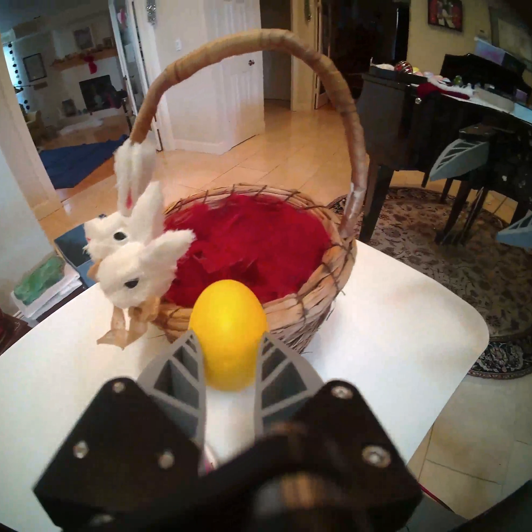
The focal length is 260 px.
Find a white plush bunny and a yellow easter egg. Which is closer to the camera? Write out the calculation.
White plush bunny: at (141, 275), depth ~ 18.6 cm
Yellow easter egg: at (228, 330), depth ~ 11.6 cm
Depths: 11.6 < 18.6
Answer: yellow easter egg
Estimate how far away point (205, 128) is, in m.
2.907
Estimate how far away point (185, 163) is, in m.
2.890
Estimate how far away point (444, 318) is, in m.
0.303
